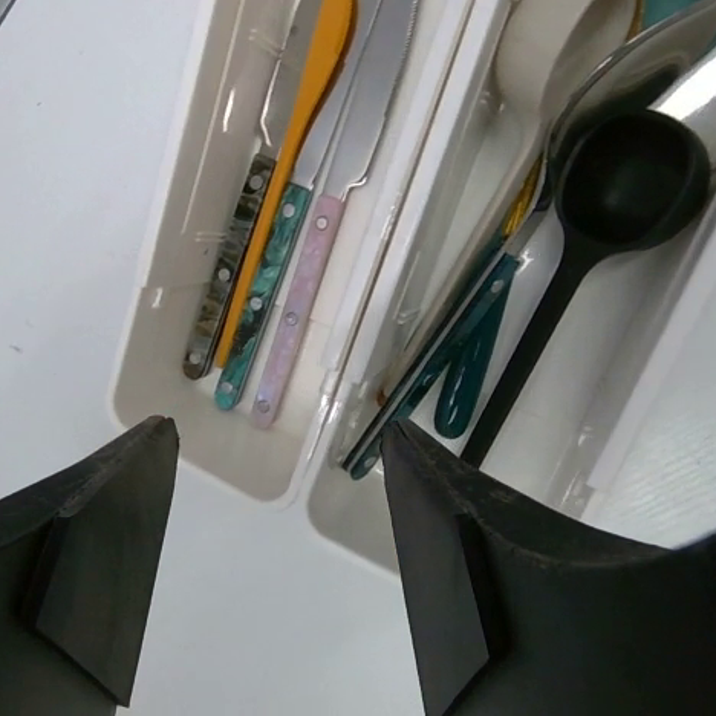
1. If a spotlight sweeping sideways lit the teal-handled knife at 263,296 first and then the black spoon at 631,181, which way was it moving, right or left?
Right
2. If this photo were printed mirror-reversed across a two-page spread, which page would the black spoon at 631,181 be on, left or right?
Left
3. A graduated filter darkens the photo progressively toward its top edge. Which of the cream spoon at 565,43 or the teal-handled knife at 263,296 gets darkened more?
The cream spoon
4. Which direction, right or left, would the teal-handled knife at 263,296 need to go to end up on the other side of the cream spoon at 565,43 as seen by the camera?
Right
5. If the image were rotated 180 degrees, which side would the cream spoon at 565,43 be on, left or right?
Left
